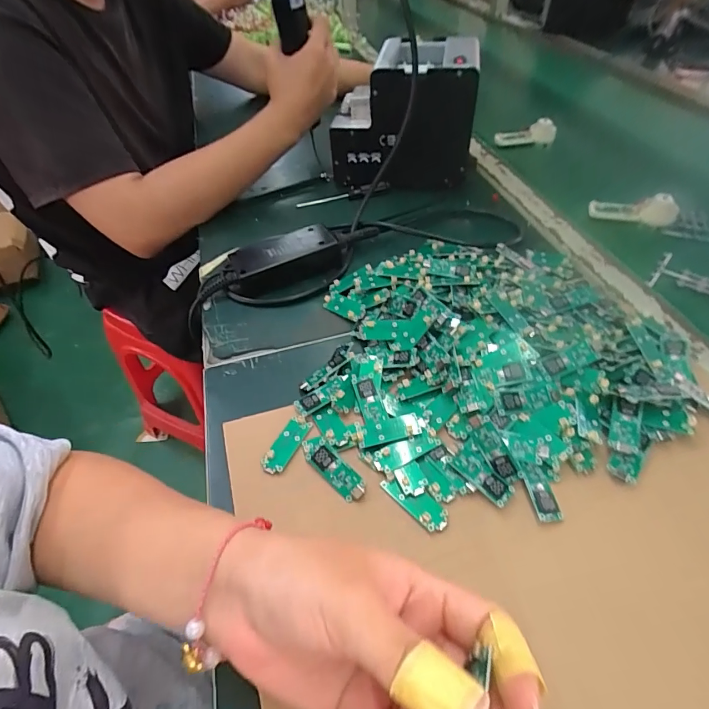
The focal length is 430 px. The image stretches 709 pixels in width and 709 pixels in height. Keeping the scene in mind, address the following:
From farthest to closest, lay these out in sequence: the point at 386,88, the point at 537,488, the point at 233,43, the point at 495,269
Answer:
the point at 233,43
the point at 386,88
the point at 495,269
the point at 537,488

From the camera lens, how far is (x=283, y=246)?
45.8cm

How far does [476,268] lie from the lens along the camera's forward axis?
1.413ft

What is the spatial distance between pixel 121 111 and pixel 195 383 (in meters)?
0.519

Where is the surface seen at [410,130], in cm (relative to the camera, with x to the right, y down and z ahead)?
(6.6, -26.4, 50.2)

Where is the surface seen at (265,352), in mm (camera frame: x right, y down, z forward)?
(-85, -2, 407)

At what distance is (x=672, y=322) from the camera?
1.307 ft

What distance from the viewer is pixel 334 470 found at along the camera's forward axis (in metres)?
0.313

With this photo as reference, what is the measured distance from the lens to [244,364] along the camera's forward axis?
15.76 inches

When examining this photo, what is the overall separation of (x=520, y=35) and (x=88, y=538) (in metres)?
1.375

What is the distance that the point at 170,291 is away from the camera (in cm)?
72.7

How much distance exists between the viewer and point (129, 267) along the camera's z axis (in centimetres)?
68.9

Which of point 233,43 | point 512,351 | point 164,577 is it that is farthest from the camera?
point 233,43

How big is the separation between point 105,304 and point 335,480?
2.229 feet

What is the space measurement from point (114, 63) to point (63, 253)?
0.928 ft

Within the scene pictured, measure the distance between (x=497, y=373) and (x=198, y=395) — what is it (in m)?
0.767

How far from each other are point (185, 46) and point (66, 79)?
0.935 feet

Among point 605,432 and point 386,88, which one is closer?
point 605,432

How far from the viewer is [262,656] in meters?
0.171

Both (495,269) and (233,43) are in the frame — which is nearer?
(495,269)

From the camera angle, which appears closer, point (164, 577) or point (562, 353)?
point (164, 577)

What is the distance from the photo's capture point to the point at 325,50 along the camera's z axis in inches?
21.94

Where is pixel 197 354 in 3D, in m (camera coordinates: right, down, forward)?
(-0.295, -0.001, 0.800)
